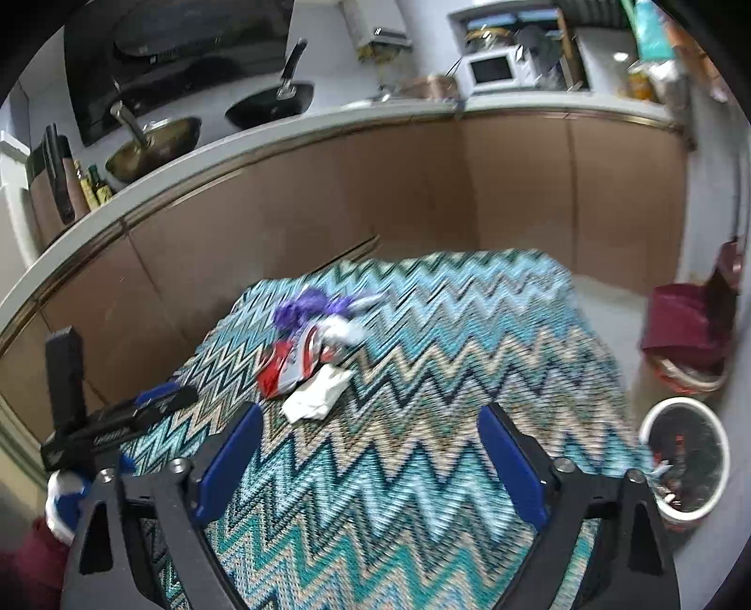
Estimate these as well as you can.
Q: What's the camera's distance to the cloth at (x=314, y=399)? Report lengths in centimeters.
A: The cloth at (x=314, y=399) sits about 27.8cm away.
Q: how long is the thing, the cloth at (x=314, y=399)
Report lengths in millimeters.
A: close to 80mm
